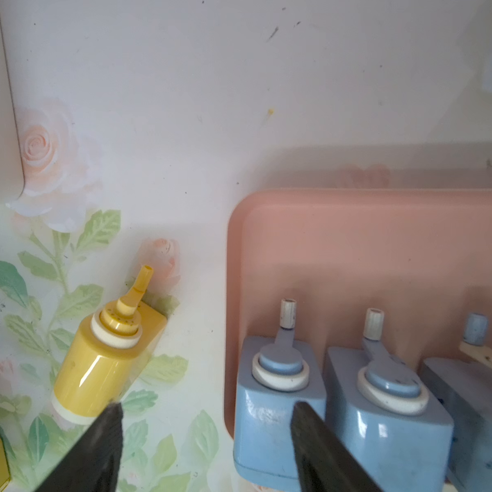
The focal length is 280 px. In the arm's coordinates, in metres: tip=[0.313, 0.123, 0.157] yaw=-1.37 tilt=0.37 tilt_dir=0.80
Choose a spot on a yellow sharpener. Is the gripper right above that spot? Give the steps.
Yellow sharpener: pixel (117, 337)
Going straight down, the gripper lands at: (244, 292)
Gap right in the image ≈ -0.076 m
Gap up in the image ≈ -0.013 m
Image right, in the arm's axes = (cos(yaw), sin(yaw)) = (cos(-1.37), sin(-1.37)) = (0.199, -0.980)
Image up, in the arm's axes = (-sin(yaw), cos(yaw)) = (0.980, 0.199)
Move = gap right × image right + gap up × image up = -0.076 × (0.199, -0.980) + (-0.013) × (0.980, 0.199) = (-0.028, 0.072) m
Target = tip + move = (0.313, 0.123) + (-0.028, 0.072) = (0.285, 0.195) m
Distance to move = √((-0.028)² + 0.072²) = 0.077 m
Lined up (within 0.02 m)? 0.077 ≥ 0.02, so no
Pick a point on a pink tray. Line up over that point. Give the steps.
Pink tray: pixel (433, 255)
Going straight down, the gripper lands at: (244, 292)
Gap right in the image ≈ 0.138 m
Gap up in the image ≈ 0.035 m
Image right, in the arm's axes = (cos(yaw), sin(yaw)) = (cos(-1.37), sin(-1.37)) = (0.199, -0.980)
Image up, in the arm's axes = (-sin(yaw), cos(yaw)) = (0.980, 0.199)
Move = gap right × image right + gap up × image up = 0.138 × (0.199, -0.980) + 0.035 × (0.980, 0.199) = (0.062, -0.128) m
Target = tip + move = (0.313, 0.123) + (0.062, -0.128) = (0.375, -0.005) m
Distance to move = √(0.062² + (-0.128)²) = 0.142 m
Lined up to begin with (within 0.02 m)? 0.142 ≥ 0.02, so no
